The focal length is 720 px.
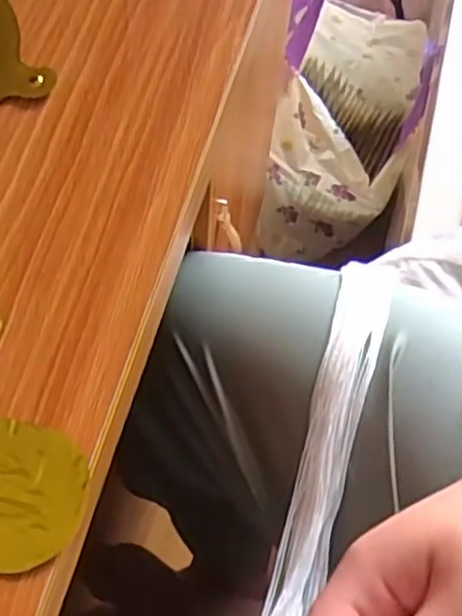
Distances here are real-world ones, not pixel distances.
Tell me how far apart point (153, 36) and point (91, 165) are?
0.065 metres

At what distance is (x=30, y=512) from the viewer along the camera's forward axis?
194 mm

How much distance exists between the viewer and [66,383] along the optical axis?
211 millimetres

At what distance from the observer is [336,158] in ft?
2.996

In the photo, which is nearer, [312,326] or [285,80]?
[312,326]

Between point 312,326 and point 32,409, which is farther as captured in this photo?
point 312,326

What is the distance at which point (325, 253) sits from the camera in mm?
1084

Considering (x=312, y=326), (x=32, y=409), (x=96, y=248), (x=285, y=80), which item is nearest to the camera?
(x=32, y=409)

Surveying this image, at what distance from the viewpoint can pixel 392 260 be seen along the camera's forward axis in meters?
0.612

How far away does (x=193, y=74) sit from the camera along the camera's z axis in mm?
267

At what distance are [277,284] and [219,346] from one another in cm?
6.7

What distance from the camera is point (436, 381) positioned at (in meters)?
0.423

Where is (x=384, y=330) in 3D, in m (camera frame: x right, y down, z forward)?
(0.094, 0.014, 0.445)

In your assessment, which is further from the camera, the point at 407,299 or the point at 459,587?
the point at 407,299

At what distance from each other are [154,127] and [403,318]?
252 millimetres

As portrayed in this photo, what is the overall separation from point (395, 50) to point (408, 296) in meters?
0.610

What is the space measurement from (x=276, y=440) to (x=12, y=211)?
25.9 cm

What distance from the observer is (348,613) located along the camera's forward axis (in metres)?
0.253

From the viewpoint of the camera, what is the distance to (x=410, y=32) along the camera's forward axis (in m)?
0.961

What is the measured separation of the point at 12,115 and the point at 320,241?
33.17 inches

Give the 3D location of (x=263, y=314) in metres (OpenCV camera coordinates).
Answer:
(0.022, 0.004, 0.490)

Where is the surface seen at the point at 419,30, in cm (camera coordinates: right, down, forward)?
(25.3, -37.3, 96.9)

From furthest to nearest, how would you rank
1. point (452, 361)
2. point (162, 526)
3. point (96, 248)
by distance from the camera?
point (162, 526)
point (452, 361)
point (96, 248)
